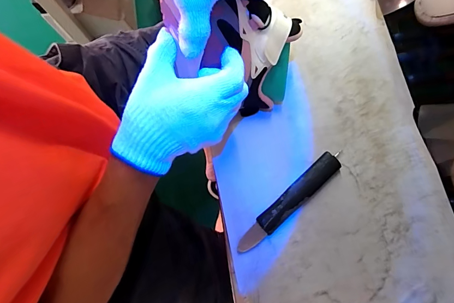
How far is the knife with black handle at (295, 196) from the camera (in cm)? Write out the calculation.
Opposite edges: (238, 252), (337, 156)
Physical span ≈ 17.7 cm
Span in pixels = √((337 - 238)² + (252 - 156)²) = 138 px
Focal length ≈ 310 px
Distance from the camera = focal length × physical span / span in pixels = 310 × 17.7 / 138 = 39.8 cm
